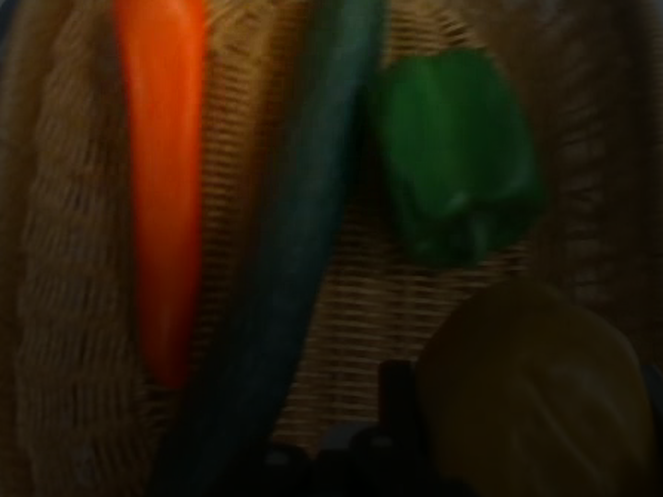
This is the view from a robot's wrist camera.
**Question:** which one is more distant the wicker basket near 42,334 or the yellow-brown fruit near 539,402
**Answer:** wicker basket

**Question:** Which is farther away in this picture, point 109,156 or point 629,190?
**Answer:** point 109,156

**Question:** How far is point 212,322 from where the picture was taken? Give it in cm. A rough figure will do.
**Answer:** 39

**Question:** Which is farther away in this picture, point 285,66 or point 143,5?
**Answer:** point 285,66

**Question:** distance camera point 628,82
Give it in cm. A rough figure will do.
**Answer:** 36

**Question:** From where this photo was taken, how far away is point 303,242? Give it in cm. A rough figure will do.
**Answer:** 34

